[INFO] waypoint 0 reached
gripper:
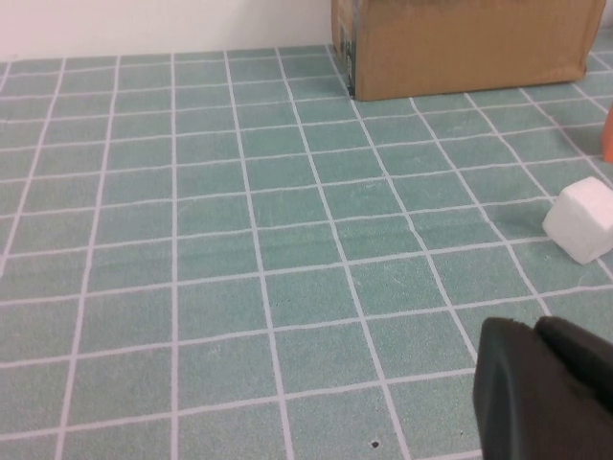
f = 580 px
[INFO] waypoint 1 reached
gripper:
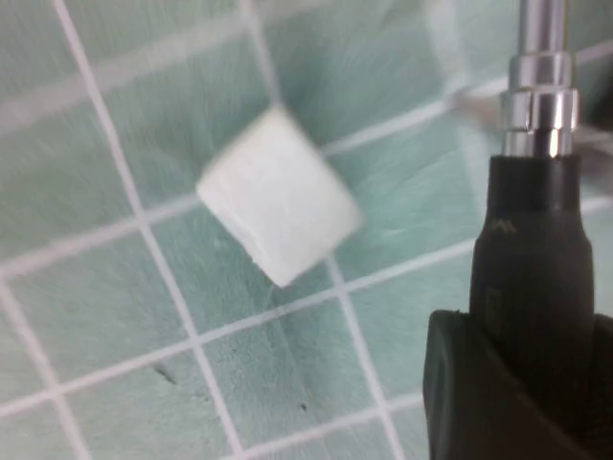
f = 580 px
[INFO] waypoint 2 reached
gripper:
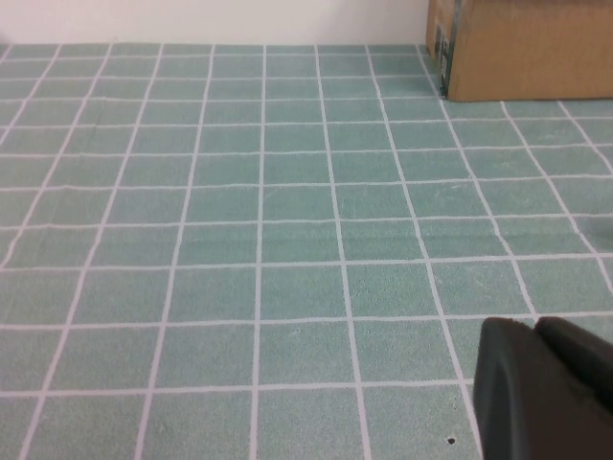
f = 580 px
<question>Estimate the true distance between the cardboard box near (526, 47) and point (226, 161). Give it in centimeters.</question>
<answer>Roughly 24.3 centimetres</answer>
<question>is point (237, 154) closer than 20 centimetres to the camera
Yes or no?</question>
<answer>No</answer>
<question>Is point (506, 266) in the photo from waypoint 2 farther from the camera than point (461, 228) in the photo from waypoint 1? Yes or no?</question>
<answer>Yes</answer>
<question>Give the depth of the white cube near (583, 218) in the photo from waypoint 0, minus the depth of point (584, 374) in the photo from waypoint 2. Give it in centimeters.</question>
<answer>23.0 centimetres</answer>
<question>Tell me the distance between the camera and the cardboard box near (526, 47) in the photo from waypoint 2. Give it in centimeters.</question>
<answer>Roughly 44.5 centimetres</answer>
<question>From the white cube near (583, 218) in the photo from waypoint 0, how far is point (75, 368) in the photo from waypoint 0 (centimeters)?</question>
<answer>Roughly 27.6 centimetres</answer>
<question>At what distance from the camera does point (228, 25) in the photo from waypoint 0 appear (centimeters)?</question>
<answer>Roughly 54.7 centimetres</answer>
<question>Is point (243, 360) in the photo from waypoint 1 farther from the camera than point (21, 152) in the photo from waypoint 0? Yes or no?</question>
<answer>No</answer>
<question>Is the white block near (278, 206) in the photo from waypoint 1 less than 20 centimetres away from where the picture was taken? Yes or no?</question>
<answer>Yes</answer>
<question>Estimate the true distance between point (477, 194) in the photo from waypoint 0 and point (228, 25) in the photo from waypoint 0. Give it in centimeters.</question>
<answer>Roughly 29.9 centimetres</answer>
